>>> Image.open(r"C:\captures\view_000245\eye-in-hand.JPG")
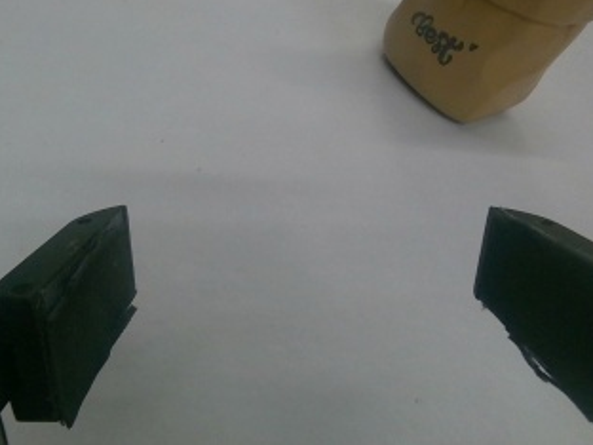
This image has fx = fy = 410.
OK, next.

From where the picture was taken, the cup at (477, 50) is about 197 mm away.
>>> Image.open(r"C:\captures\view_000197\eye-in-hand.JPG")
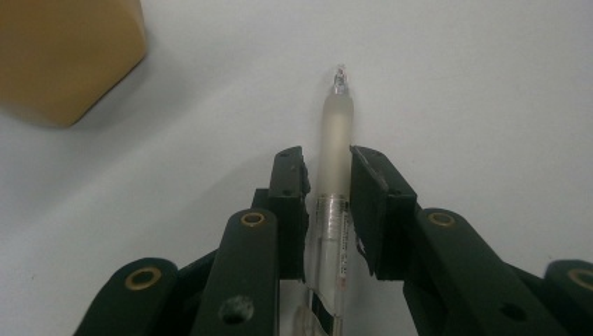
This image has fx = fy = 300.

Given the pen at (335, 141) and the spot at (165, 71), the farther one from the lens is the spot at (165, 71).
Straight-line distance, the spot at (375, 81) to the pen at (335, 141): 44 mm.
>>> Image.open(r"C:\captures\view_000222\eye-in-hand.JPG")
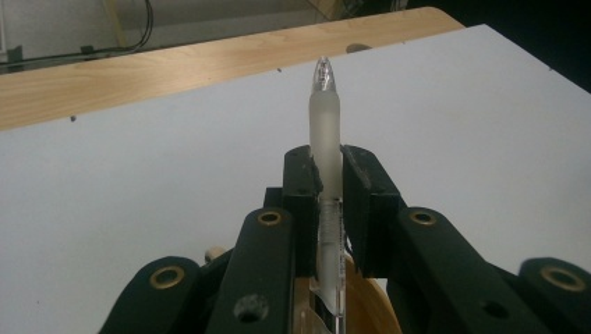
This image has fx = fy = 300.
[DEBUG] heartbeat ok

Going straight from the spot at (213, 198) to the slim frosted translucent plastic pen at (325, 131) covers 153 mm.
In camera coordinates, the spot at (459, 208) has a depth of 264 mm.
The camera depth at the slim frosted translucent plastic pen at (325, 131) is 100 mm.
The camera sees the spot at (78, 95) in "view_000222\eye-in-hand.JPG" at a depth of 294 mm.
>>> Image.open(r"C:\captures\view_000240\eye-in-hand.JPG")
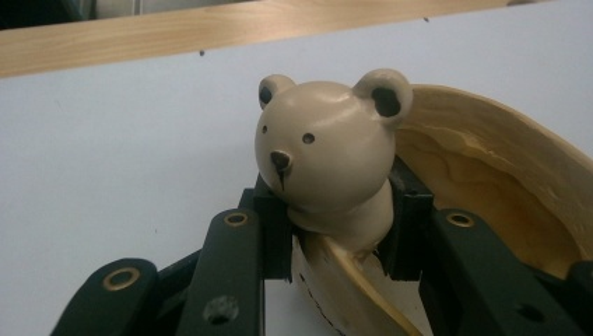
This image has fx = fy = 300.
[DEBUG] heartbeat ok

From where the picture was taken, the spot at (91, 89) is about 214 mm away.
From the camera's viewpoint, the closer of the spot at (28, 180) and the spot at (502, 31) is the spot at (28, 180).
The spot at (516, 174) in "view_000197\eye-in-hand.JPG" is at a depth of 114 mm.
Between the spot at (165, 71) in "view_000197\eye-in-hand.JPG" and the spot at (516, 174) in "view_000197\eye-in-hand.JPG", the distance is 145 mm.
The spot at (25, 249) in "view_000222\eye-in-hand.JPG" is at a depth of 187 mm.
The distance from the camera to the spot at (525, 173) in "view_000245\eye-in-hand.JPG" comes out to 219 mm.
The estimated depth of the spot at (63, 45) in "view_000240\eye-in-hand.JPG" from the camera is 274 mm.
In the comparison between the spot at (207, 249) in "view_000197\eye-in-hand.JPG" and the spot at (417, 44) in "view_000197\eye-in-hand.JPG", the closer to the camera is the spot at (207, 249) in "view_000197\eye-in-hand.JPG".
